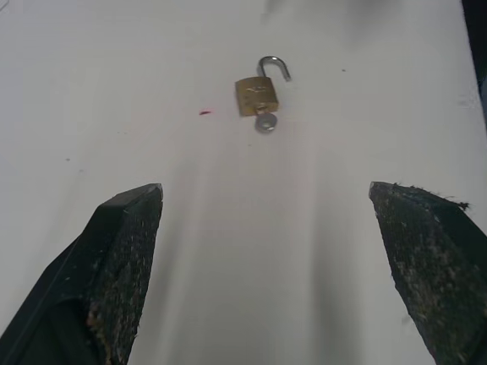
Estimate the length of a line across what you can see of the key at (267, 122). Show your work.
Physical size ≈ 1.3 cm
Opposite edges: (255, 122), (276, 122)
Size in pixels = 276 - 255 = 21 px
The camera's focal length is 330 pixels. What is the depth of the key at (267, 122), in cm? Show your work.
Depth = focal length * physical size / size in pixels = 330 * 1.3 / 21 = 20.4 cm
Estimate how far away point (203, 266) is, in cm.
16.0
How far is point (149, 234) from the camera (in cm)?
8.9
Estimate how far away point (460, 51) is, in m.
0.225
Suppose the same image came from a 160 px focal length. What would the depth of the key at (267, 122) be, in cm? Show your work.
Depth = focal length * physical size / size in pixels = 160 * 1.3 / 21 = 9.9 cm
